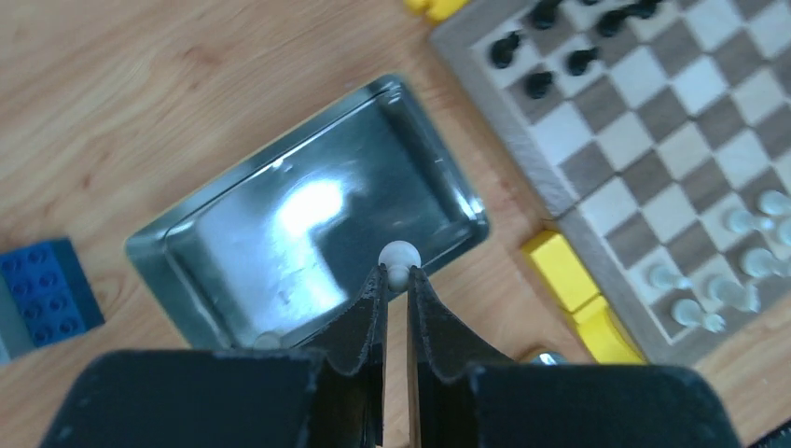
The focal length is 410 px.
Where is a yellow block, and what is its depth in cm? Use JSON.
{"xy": [548, 252], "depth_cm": 26.5}
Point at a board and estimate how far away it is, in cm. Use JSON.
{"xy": [649, 147], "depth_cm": 26.2}
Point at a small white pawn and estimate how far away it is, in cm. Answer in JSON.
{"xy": [726, 291], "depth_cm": 26.1}
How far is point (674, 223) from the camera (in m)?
0.268
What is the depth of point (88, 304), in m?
0.265
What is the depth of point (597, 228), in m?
0.264
